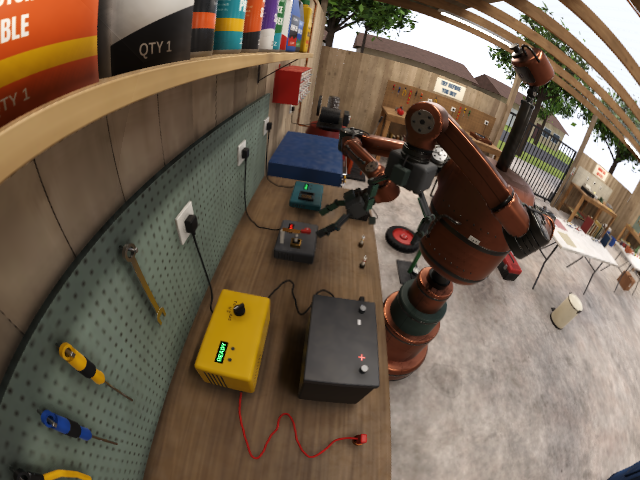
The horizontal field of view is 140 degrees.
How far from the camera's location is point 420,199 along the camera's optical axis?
1.699 feet

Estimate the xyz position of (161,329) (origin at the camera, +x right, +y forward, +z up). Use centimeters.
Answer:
(-39.4, 54.4, -22.3)

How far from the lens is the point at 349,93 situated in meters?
4.08

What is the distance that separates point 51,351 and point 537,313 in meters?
3.48

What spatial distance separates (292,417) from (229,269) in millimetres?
578

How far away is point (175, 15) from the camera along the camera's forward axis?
0.14 meters

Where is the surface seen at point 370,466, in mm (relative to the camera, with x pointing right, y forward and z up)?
(134, 503, -599)

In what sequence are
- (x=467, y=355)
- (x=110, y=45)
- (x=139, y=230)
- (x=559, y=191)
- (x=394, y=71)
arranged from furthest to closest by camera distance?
(x=559, y=191) > (x=394, y=71) > (x=467, y=355) > (x=139, y=230) > (x=110, y=45)

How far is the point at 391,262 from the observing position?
2.43m

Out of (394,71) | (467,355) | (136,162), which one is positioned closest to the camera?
(136,162)

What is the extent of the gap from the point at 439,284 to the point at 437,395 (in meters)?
0.95

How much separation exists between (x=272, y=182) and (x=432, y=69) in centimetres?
2756.6

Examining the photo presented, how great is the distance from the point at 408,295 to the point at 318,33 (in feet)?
11.00

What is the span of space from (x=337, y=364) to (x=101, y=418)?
0.52 m

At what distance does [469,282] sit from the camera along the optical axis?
3.097 feet

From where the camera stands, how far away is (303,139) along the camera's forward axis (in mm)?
1957

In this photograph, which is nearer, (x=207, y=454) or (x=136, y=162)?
(x=136, y=162)

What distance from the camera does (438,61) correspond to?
68.951ft

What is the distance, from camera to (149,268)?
0.48 metres

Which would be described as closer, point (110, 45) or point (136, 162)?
point (110, 45)

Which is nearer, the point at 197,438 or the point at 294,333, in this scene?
the point at 197,438

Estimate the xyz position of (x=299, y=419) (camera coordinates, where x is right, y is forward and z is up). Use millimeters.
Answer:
(-55, 591, -484)

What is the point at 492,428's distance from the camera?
1.25 m
